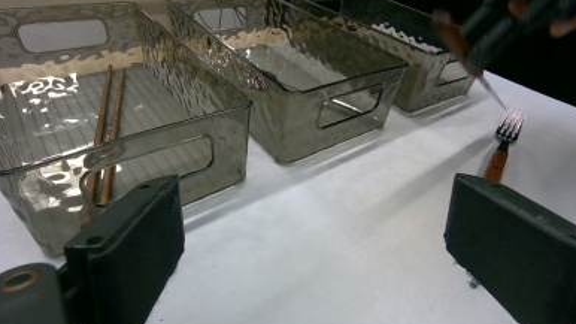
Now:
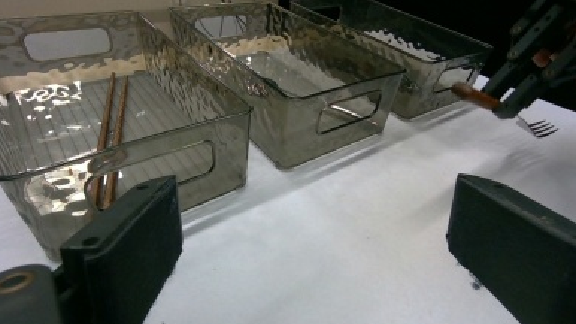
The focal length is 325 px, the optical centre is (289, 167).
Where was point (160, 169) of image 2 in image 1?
[158, 164]
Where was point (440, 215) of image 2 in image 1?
[441, 211]
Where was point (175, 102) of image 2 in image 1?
[173, 95]
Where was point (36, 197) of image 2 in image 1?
[31, 193]
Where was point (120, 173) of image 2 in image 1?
[117, 168]
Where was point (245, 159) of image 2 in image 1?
[244, 153]
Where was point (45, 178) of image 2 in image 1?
[40, 173]
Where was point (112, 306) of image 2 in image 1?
on the gripper
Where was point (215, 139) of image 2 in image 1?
[214, 133]
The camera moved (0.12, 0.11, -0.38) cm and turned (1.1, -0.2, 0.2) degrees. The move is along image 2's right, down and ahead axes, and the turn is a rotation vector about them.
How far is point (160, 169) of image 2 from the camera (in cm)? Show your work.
In image 1: (158, 164)
Lens distortion: small
Corrected for the turn = (158, 164) rotated by (-1.1, 0.2, -0.2) degrees = (159, 171)
Parallax in y = 171 - 169 = 2 px, too small to triangulate
Estimated depth ~ 28.6 cm
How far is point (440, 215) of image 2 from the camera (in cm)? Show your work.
In image 1: (441, 211)
Lens distortion: small
Corrected for the turn = (441, 211) rotated by (-1.1, 0.2, -0.2) degrees = (443, 217)
Parallax in x = 443 - 440 = 3 px, too small to triangulate
Estimated depth ~ 28.2 cm
